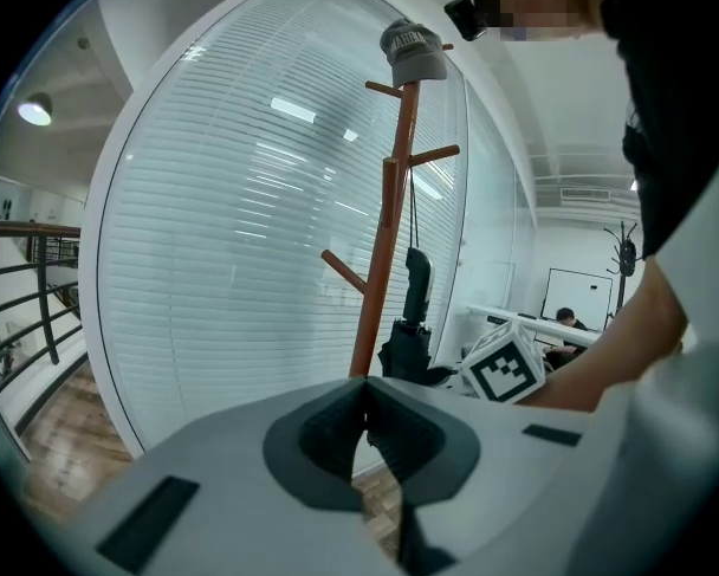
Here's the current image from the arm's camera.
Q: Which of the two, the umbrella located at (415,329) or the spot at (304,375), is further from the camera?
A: spot at (304,375)
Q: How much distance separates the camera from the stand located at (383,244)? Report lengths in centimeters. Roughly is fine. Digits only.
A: 25
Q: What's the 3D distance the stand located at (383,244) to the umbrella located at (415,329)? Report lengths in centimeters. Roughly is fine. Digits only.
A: 13
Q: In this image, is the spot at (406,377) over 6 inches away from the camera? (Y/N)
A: Y
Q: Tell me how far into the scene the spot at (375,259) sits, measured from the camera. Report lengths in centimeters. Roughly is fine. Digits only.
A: 25
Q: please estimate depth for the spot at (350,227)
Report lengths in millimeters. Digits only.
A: 421
